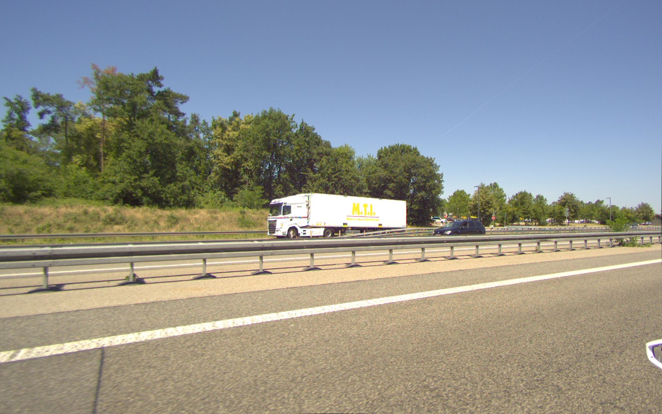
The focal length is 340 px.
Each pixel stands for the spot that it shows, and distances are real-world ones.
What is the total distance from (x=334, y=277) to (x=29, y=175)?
48.3 meters

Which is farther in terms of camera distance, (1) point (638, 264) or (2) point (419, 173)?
(2) point (419, 173)

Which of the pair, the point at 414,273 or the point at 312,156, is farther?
the point at 312,156

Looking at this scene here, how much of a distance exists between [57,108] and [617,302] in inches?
2558

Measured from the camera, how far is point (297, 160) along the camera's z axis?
56423 millimetres

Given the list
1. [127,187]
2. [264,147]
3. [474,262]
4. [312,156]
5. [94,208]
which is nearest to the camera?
[474,262]

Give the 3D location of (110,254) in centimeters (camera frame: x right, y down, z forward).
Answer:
(-416, 81, 634)

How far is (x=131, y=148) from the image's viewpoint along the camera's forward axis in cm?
3928

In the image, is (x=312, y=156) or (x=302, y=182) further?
(x=312, y=156)

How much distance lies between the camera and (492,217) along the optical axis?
71183 millimetres

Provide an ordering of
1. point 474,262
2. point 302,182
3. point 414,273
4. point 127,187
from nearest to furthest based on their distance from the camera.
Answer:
point 414,273 → point 474,262 → point 127,187 → point 302,182

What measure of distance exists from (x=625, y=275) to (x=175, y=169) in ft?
146

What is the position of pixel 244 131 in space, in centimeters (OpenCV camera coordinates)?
(-1241, -1041, 4752)

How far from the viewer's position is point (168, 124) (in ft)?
157

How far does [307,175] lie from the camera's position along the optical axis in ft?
182

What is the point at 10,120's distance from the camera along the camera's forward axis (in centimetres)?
6165

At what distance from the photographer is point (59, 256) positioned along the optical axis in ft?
19.3

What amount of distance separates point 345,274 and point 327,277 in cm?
53

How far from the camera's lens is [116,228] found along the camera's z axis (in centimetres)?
2935

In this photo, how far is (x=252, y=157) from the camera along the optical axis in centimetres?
4582

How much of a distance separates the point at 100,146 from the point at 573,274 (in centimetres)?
5657

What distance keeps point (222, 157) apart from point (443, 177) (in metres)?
39.2

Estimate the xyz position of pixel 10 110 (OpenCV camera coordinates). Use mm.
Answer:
(-58166, -17177, 61157)
